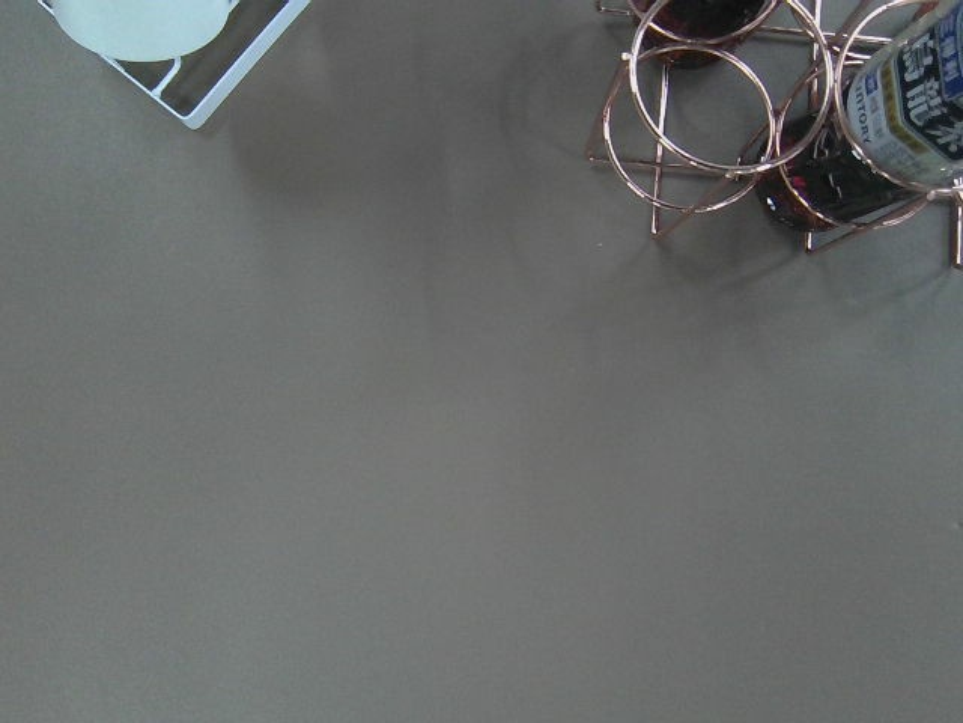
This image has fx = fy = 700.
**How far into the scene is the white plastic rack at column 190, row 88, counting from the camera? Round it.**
Close to 40 cm.

